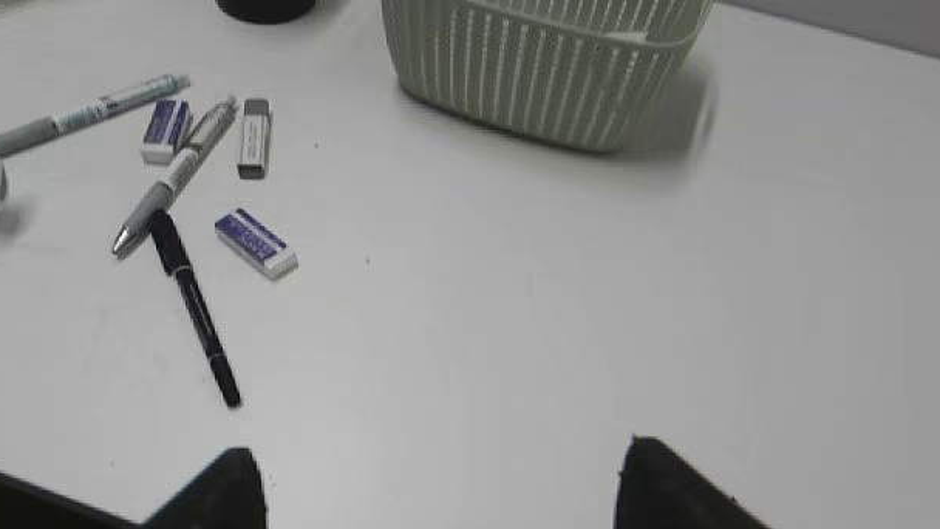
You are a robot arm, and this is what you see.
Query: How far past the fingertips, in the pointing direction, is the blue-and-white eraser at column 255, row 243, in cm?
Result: 31.2cm
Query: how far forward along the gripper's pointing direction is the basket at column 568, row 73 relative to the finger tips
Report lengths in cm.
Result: 37.2cm
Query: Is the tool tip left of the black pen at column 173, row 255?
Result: No
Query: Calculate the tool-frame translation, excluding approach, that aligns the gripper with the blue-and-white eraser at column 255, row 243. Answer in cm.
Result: Left: 10.0cm, then down: 5.2cm
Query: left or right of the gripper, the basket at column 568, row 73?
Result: Right
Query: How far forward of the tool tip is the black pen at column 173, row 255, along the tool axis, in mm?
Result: 303mm
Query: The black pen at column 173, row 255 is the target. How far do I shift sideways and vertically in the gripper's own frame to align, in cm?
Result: Left: 14.3cm, then down: 5.6cm
